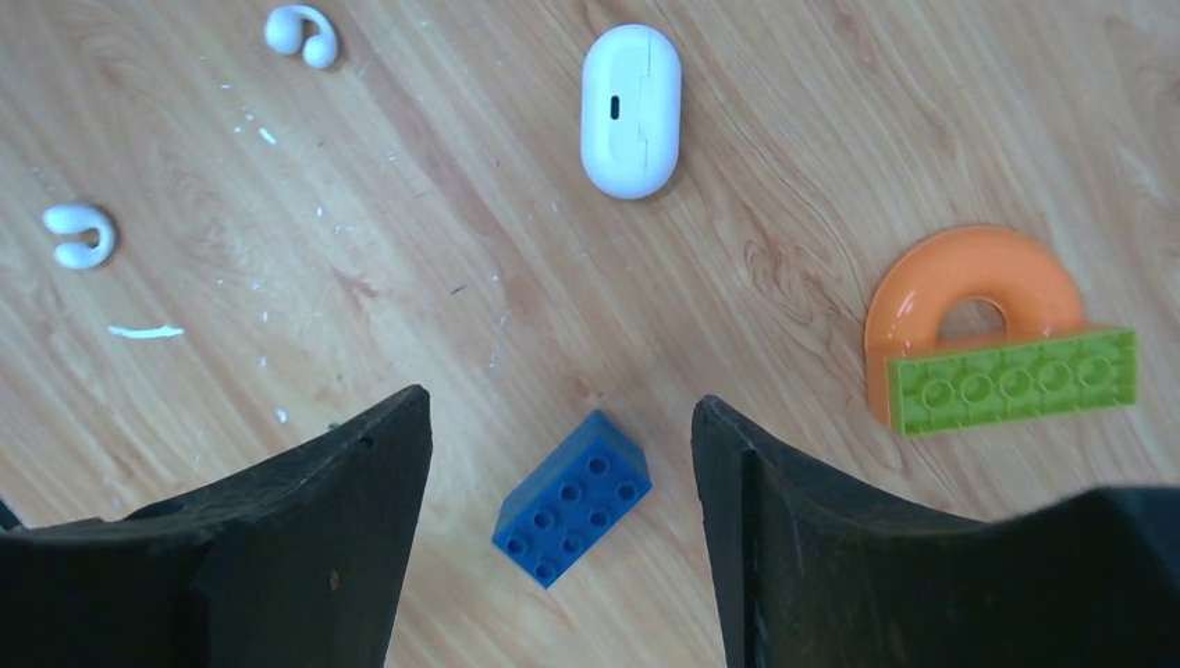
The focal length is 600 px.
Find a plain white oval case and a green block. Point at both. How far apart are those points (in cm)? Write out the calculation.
Plain white oval case: pixel (632, 61), depth ≈ 23.2 cm
Green block: pixel (1063, 375), depth ≈ 24.1 cm
Difference across the image ≈ 21.5 cm
Depth difference = 24.1 − 23.2 = 0.9 cm
Total distance = √(difference across the image² + depth difference²) = √(21.5² + 0.9²) = 21.5 cm
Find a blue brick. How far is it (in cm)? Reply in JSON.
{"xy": [587, 483], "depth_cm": 24.2}
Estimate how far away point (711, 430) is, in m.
0.120
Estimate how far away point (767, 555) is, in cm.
8.6
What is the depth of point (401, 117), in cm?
25.7
